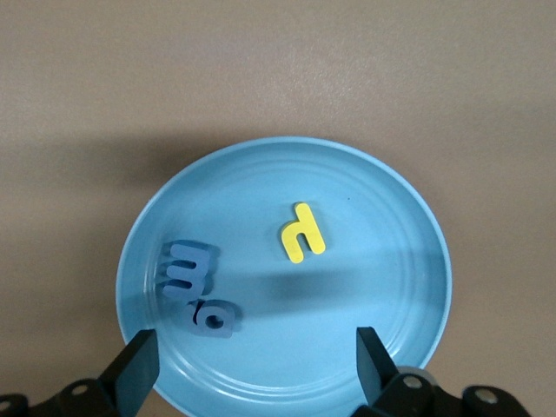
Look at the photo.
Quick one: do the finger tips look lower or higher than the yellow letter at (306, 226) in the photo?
lower

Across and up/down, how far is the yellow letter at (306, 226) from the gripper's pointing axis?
right: 2.7 centimetres, up: 4.5 centimetres

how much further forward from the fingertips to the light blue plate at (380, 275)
approx. 5.5 centimetres

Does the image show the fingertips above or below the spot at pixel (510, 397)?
above

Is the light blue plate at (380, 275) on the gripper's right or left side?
right

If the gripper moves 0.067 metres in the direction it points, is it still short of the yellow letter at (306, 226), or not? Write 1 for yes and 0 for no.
0

